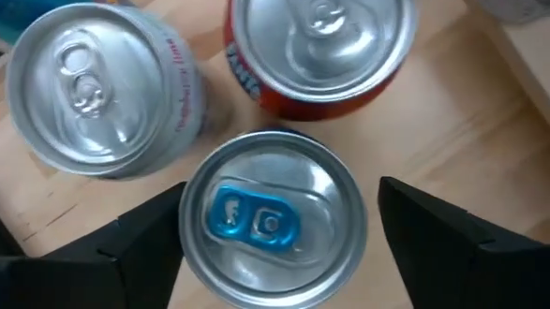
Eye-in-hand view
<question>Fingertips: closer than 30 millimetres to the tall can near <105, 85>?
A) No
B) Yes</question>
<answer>A</answer>
